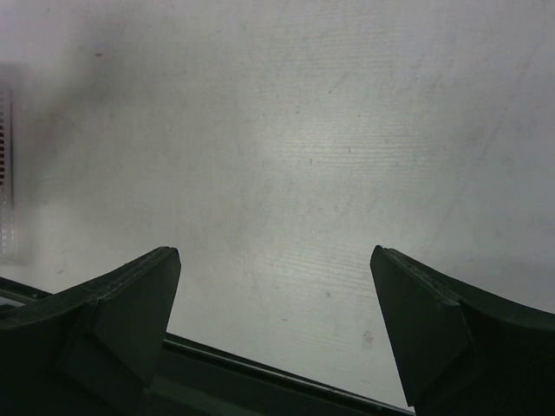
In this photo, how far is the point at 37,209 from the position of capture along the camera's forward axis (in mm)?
516

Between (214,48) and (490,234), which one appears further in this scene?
(214,48)

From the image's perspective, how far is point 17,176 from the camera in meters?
0.53

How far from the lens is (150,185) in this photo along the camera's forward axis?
0.42 metres

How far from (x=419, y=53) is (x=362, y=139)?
0.09m

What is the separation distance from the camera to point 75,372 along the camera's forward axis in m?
0.07

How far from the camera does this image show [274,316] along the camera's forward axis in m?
0.36

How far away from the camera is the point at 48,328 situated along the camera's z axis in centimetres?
6.6

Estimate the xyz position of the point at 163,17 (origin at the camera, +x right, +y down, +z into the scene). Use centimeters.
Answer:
(-13.2, -22.3, 39.9)

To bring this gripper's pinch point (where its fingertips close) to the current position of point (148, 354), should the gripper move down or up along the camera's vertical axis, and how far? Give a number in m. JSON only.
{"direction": "down", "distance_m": 0.032}

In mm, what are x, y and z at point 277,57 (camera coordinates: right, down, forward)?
(1, -150, 343)

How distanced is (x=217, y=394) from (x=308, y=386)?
11.7cm

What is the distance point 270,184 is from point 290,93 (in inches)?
3.66

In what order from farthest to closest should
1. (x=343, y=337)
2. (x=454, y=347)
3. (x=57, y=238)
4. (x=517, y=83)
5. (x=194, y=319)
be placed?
(x=57, y=238), (x=194, y=319), (x=343, y=337), (x=517, y=83), (x=454, y=347)

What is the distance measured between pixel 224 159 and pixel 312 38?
0.15 meters

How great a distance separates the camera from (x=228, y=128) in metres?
0.37

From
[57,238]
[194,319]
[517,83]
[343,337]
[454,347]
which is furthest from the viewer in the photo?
[57,238]

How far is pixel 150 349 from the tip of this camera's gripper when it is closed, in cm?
6.0

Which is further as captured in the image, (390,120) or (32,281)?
(32,281)

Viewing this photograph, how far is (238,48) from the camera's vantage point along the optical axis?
1.182ft

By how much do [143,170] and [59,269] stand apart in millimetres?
225

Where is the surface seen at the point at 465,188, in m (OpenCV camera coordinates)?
(0.157, -0.015, 0.281)

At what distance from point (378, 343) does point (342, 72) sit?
0.839 ft

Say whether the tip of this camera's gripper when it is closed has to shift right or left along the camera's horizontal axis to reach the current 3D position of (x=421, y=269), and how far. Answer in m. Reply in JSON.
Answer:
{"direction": "right", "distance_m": 0.050}

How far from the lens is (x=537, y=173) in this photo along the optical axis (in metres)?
0.26

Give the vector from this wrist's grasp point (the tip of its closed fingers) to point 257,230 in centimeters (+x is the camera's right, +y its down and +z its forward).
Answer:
(-1.7, 0.6, 21.4)

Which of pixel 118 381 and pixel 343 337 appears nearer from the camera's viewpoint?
pixel 118 381
